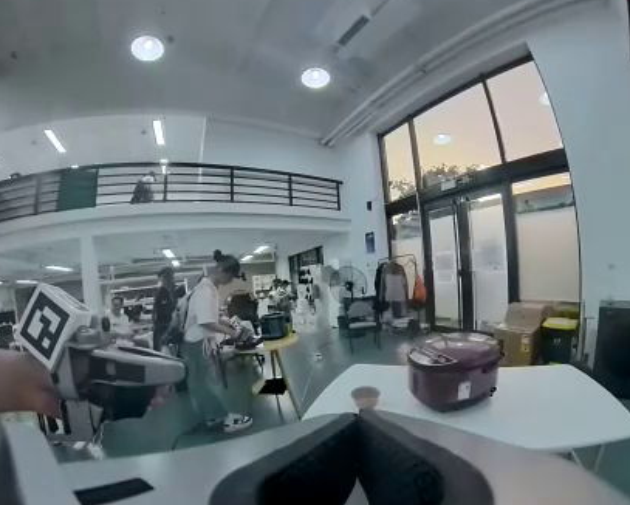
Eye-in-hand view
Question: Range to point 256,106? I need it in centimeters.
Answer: 466.6 centimeters.

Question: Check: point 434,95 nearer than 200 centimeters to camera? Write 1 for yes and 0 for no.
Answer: 0

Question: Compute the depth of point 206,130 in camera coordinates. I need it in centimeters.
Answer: 460.4 centimeters.

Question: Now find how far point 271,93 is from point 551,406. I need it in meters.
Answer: 5.802 meters.

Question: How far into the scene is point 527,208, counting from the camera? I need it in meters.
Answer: 2.455 meters.

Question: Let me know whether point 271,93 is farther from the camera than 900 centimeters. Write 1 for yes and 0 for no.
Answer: 0

